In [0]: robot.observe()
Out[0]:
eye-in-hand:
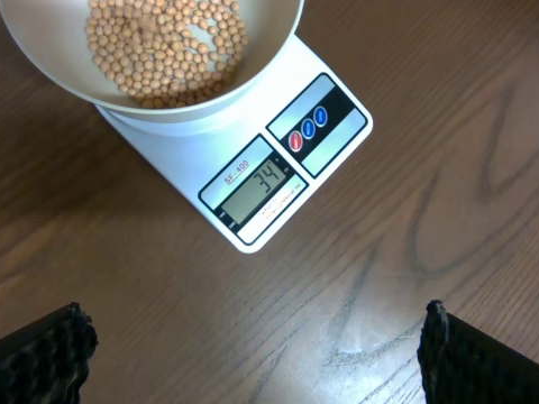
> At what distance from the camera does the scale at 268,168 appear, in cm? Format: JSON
{"result_cm": 27.7}
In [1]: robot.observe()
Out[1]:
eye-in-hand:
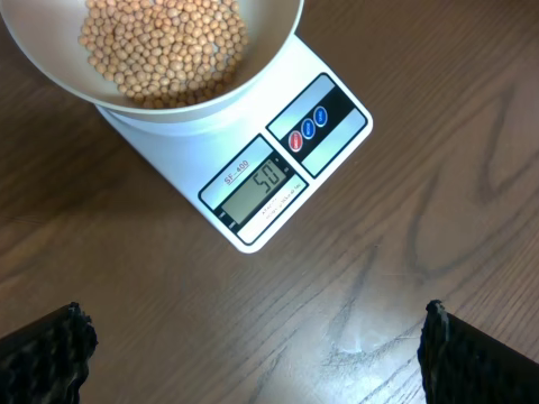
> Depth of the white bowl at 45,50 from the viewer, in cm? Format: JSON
{"result_cm": 20.2}
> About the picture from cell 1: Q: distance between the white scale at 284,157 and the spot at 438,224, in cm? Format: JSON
{"result_cm": 14.4}
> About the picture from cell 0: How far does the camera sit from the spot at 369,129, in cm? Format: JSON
{"result_cm": 29.8}
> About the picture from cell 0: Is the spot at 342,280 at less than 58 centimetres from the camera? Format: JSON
{"result": true}
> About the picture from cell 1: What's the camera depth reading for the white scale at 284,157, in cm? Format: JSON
{"result_cm": 28.0}
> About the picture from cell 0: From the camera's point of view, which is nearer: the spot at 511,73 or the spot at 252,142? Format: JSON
{"result": "spot at 252,142"}
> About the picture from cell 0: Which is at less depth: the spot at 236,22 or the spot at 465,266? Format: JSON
{"result": "spot at 236,22"}
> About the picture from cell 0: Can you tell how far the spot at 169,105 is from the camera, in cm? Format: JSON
{"result_cm": 24.8}
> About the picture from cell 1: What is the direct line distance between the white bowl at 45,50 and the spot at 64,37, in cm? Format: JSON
{"result_cm": 3.7}
